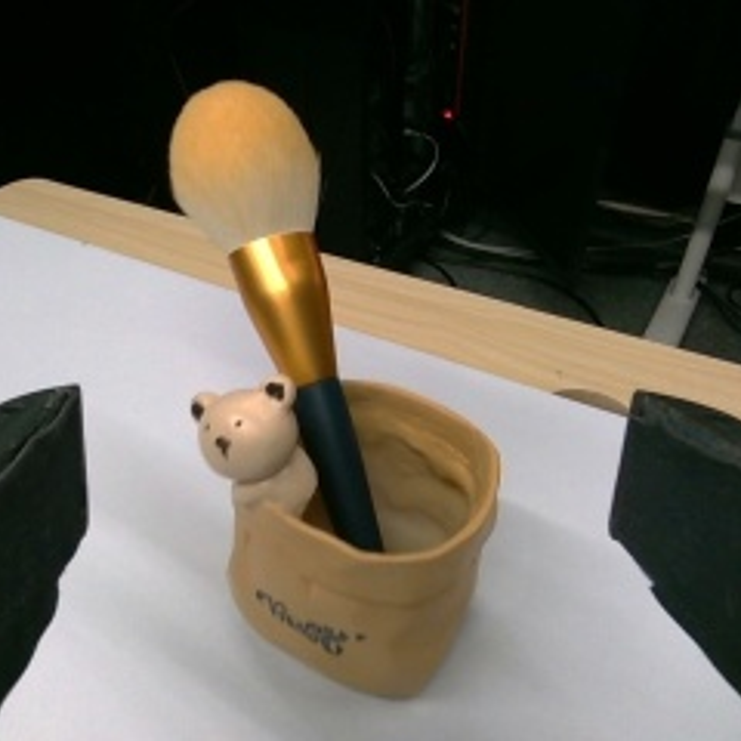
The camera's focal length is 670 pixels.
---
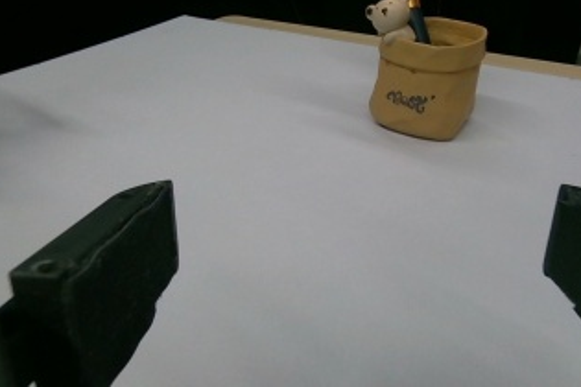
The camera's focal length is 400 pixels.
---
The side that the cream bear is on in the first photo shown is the left.
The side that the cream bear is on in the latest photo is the right.
